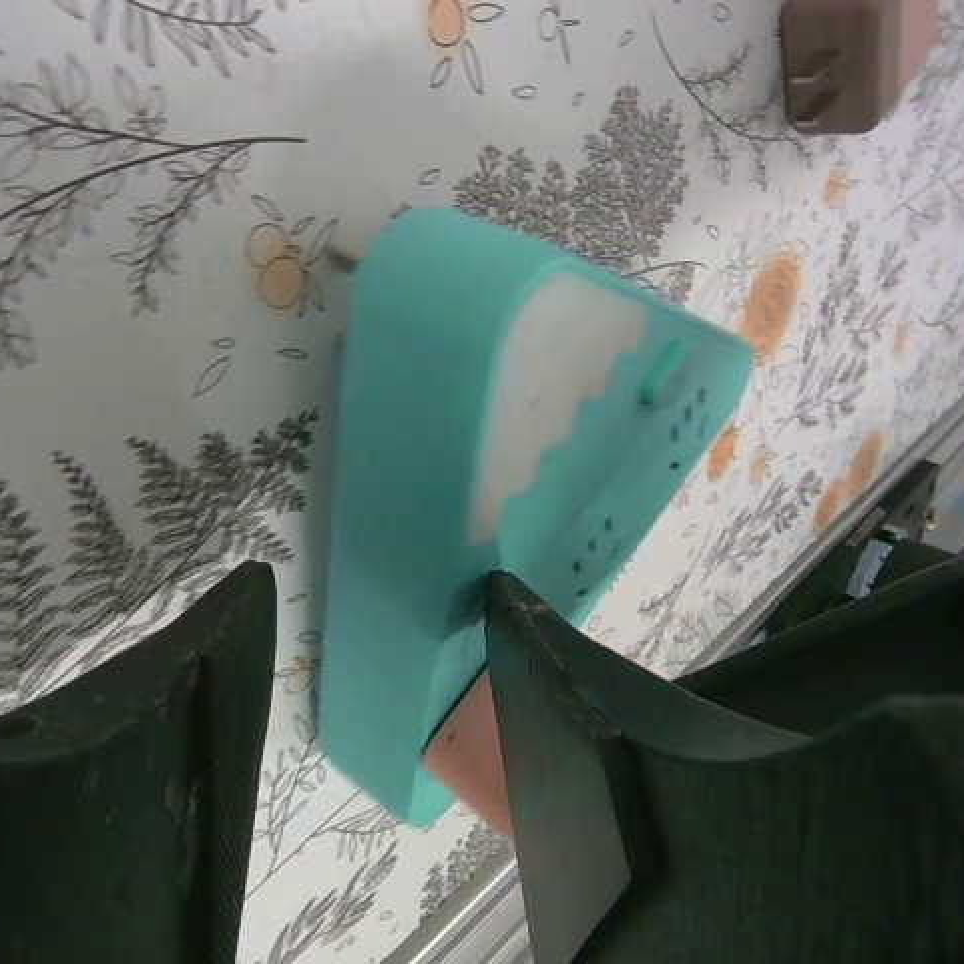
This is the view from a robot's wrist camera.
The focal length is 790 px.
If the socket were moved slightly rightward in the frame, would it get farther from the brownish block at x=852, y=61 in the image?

no

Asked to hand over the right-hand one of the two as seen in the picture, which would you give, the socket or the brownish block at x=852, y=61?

the brownish block

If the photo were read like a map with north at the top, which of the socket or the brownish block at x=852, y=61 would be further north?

the brownish block

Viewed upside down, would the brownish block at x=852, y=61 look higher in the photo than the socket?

no

